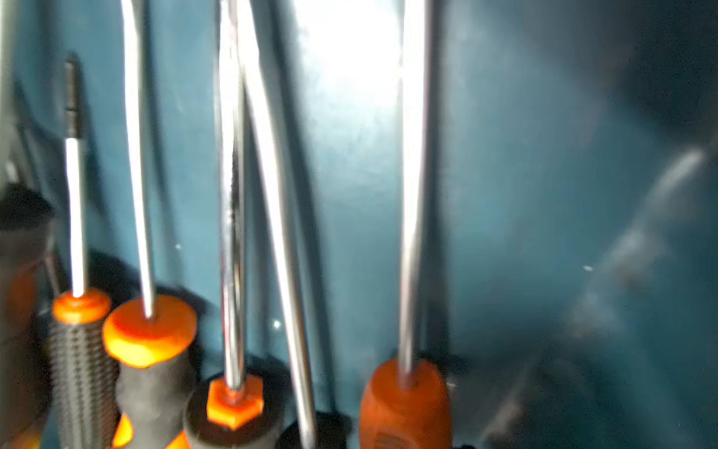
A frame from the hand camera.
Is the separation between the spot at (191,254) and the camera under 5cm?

nope

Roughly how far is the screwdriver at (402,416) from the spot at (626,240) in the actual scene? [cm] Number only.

5.6

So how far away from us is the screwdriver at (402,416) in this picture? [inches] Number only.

3.3

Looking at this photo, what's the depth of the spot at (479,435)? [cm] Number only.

9.7

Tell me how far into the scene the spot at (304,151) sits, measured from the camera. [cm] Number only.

8.1

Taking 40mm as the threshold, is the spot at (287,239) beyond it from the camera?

yep

